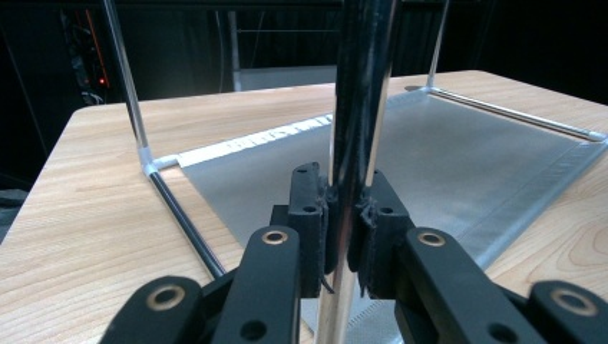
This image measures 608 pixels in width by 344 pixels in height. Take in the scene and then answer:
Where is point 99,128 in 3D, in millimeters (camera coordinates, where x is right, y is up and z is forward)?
(-257, 55, 387)

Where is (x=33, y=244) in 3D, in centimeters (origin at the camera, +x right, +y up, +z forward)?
(-19.3, -5.1, 22.0)

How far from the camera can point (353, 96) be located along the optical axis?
71mm

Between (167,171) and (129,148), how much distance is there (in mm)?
74

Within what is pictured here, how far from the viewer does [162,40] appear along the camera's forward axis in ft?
4.829

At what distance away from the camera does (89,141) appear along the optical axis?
0.356 meters

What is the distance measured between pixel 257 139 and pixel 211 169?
79 millimetres

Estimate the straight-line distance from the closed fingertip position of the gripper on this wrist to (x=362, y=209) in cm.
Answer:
3.1

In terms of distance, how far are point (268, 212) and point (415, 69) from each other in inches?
93.37

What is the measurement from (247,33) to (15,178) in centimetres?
122.4

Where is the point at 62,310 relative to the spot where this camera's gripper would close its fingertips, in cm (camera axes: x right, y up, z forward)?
(-14.9, -7.2, 6.4)

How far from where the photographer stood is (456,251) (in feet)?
0.221

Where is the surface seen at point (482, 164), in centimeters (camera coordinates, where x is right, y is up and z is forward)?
(19.5, 0.9, 33.9)

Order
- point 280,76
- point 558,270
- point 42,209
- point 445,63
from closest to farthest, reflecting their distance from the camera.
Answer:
point 558,270 → point 42,209 → point 445,63 → point 280,76

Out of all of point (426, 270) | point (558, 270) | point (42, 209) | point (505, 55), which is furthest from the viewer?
point (505, 55)

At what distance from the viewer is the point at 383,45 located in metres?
0.066

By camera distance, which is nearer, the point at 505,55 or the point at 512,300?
the point at 512,300

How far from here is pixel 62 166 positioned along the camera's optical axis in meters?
0.309

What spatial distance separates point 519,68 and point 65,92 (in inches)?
70.81

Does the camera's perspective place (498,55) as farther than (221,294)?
Yes

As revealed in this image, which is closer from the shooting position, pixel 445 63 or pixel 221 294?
pixel 221 294

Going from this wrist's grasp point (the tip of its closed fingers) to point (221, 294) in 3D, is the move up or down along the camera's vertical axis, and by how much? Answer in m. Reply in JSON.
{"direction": "down", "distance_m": 0.019}

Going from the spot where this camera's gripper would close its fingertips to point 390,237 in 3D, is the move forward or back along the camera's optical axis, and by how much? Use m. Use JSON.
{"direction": "back", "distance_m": 0.036}

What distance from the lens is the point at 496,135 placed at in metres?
0.408

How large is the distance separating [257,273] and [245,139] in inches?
12.63

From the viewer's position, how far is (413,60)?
2.292 meters

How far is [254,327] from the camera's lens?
0.050m
